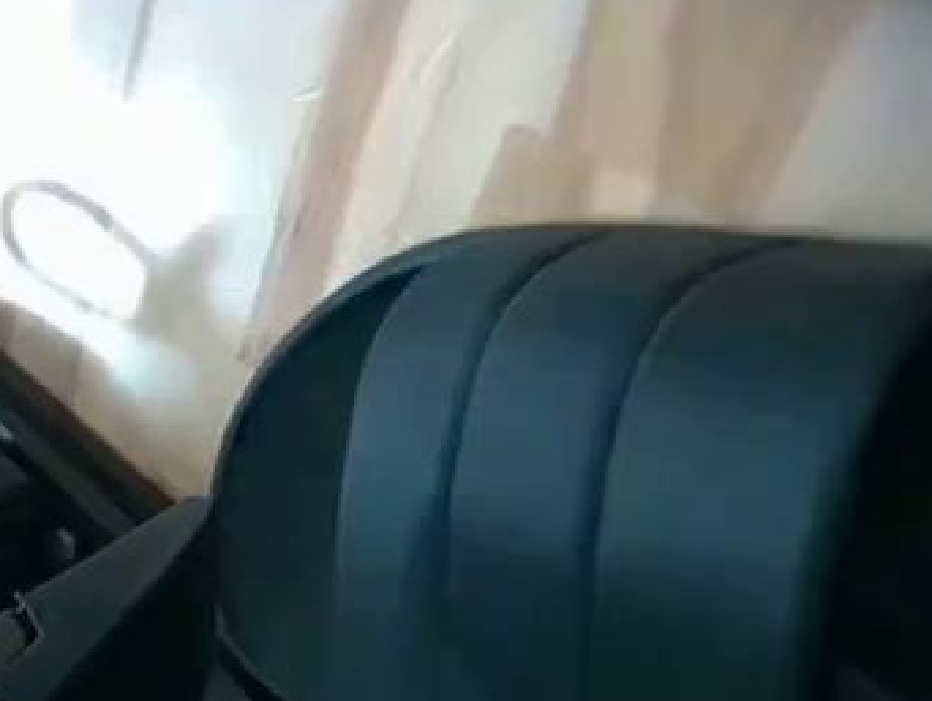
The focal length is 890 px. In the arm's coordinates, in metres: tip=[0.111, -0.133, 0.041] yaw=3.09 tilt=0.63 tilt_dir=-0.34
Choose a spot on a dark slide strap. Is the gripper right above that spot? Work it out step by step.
Dark slide strap: at (614, 511)
Spot straight below the gripper: (421, 535)
Error right in the image: about 0.026 m
Error up in the image: about 0.010 m
Image right, in the arm's axes = (cos(yaw), sin(yaw)) = (cos(3.09), sin(3.09)) = (-0.999, 0.052)
Image up, in the arm's axes = (-sin(yaw), cos(yaw)) = (-0.052, -0.999)
Move = error right * image right + error up * image up = 0.026 * (-0.999, 0.052) + 0.010 * (-0.052, -0.999) = (-0.026, -0.009) m
New position = tip + move = (0.111, -0.133) + (-0.026, -0.009) = (0.085, -0.142) m
Length of the move = sqrt((-0.026)^2 + (-0.009)^2) = 0.028 m
Lined up (within 0.02 m)? 0.028 >= 0.02, so no
